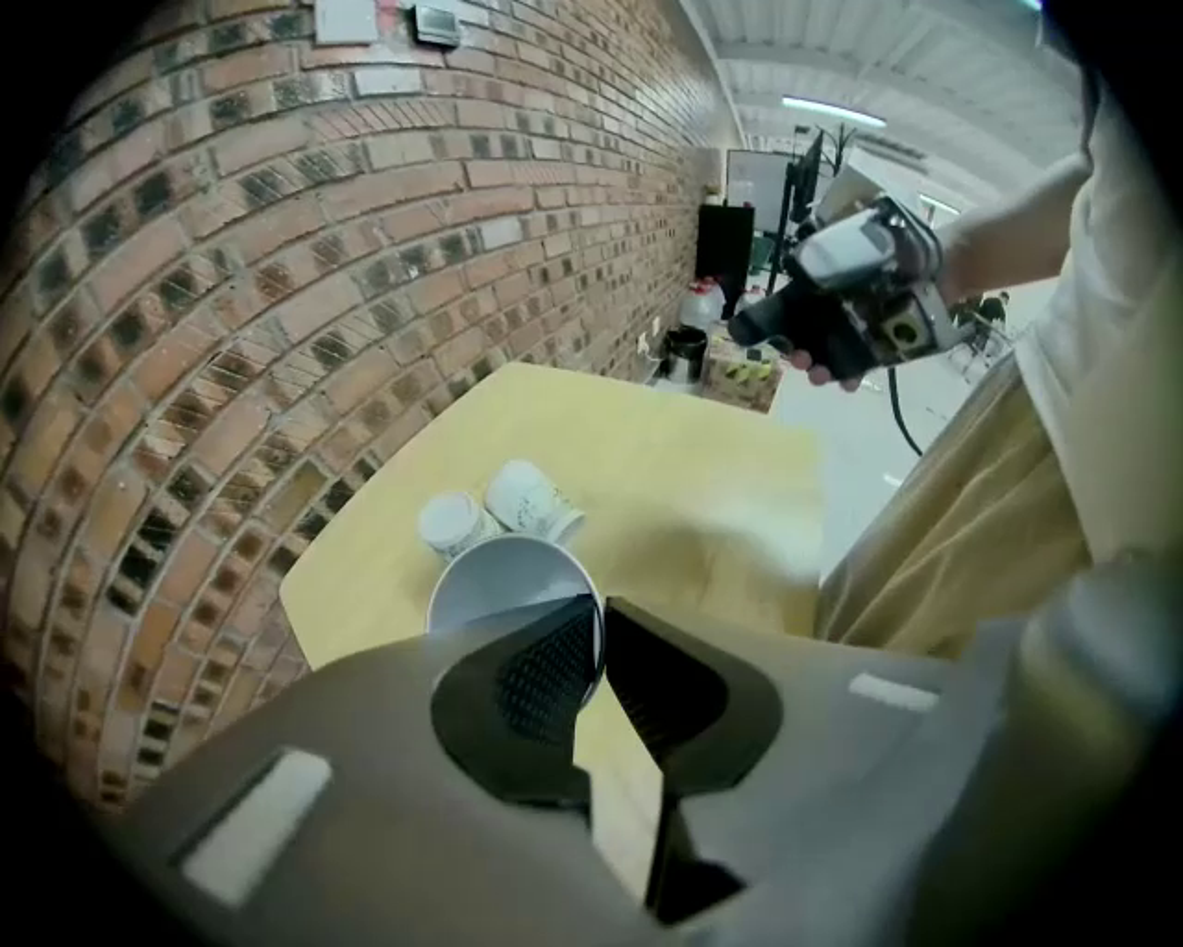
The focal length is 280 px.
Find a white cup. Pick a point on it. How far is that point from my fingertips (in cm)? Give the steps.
Where the fingertips would meet: at (614, 590), depth ≈ 11.0 cm
White cup: at (524, 498), depth ≈ 25.5 cm
Forward = object depth − fingertip depth = 25.5 − 11.0 = 14.5 cm
Right of the fingertips ≈ -7.5 cm
Down from the fingertips ≈ -1.9 cm
Total distance = √(forward² + right² + down²) = √(14.5² + (-7.5)² + (-1.9)²) = 16.4 cm
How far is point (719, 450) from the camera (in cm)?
35.5
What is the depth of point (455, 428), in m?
0.446
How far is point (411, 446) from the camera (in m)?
0.428
